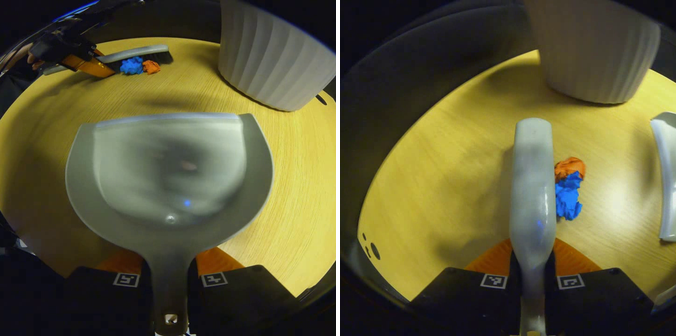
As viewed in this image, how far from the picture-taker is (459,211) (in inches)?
6.73

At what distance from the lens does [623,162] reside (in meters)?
0.14

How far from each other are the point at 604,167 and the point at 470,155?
0.17 m

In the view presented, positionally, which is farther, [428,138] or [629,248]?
[428,138]

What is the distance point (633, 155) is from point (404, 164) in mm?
371

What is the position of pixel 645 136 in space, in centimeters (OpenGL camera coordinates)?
(20.0, 5.7, -14.7)

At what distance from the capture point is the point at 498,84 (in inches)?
10.16

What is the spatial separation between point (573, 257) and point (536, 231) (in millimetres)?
38

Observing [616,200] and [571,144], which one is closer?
[616,200]

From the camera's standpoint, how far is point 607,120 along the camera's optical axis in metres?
0.17

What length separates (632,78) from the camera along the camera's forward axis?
107 mm

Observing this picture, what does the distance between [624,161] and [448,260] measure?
0.27 m

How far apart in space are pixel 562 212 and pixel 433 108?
13.07 inches

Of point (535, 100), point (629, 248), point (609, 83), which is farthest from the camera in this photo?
point (535, 100)

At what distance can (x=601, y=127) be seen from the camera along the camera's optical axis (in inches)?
6.69

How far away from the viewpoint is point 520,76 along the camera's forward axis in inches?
10.08

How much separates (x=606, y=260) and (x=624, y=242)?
31mm

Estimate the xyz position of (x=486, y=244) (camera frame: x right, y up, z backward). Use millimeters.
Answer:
(-27, -98, -148)

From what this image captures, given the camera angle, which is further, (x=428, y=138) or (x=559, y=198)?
(x=428, y=138)

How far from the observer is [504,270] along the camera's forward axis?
0.08 meters

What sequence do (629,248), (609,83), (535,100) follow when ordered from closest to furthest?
(629,248) < (609,83) < (535,100)

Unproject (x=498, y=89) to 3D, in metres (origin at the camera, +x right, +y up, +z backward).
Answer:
(-0.024, 0.168, -0.249)

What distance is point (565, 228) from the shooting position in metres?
0.14
